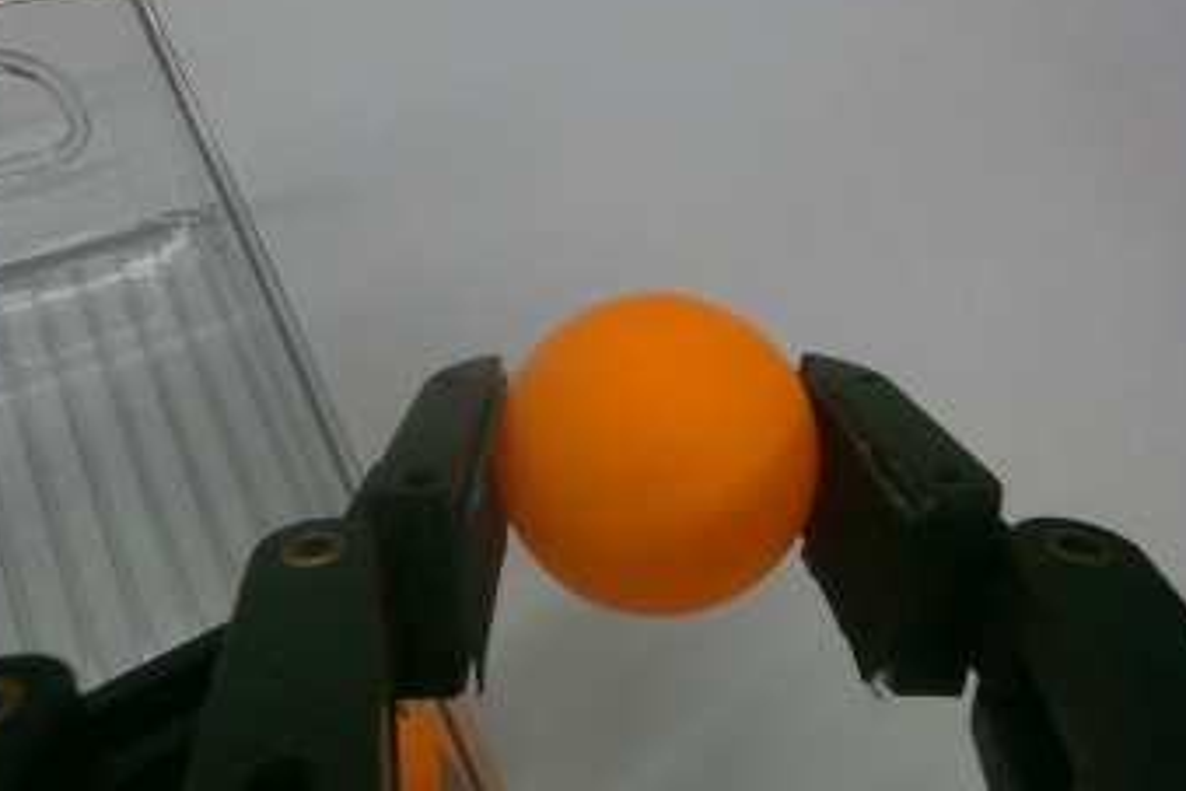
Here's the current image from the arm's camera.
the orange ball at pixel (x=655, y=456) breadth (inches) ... 1.4
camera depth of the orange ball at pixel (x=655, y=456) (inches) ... 3.1
